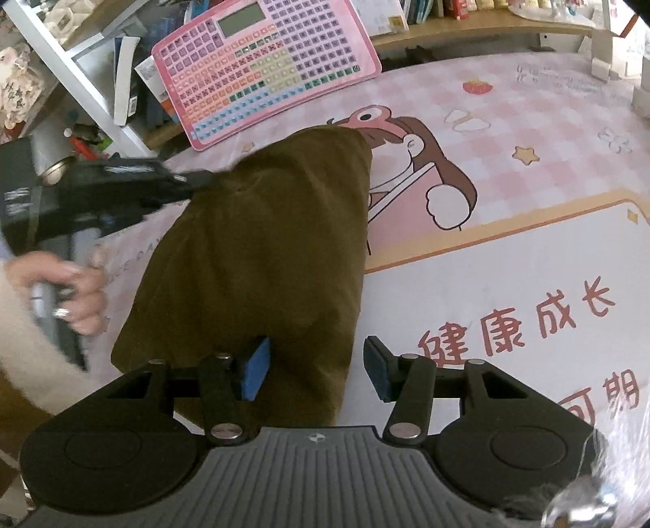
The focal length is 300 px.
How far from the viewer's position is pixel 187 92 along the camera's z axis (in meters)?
0.385

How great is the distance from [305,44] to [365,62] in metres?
0.090

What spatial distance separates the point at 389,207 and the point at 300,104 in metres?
0.262

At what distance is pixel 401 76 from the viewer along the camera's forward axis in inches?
13.48

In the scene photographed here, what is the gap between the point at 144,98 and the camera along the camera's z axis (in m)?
0.449

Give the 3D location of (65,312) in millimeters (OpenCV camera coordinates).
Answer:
(-178, 30, 161)

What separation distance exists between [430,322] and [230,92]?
16.33 inches

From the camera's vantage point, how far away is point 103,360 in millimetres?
276

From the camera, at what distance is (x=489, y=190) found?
0.200 metres

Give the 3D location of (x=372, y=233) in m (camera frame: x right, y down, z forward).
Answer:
(0.043, -0.028, 0.223)

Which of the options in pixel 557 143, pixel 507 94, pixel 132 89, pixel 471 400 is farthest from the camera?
pixel 132 89

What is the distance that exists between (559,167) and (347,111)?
0.820 ft

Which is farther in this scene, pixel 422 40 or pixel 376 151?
pixel 422 40

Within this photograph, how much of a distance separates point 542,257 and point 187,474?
0.699 feet

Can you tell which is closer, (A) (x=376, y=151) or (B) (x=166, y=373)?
(B) (x=166, y=373)

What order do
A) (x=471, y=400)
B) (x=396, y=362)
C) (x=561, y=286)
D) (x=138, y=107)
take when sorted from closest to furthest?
(x=471, y=400), (x=396, y=362), (x=561, y=286), (x=138, y=107)

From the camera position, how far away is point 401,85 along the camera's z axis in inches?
12.89

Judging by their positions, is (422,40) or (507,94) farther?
(422,40)

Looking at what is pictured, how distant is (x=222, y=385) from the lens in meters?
0.073

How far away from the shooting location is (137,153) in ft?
1.587

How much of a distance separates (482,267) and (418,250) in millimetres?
47

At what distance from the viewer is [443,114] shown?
0.876ft

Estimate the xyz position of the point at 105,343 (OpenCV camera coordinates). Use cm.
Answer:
(-24.6, 8.6, 28.9)
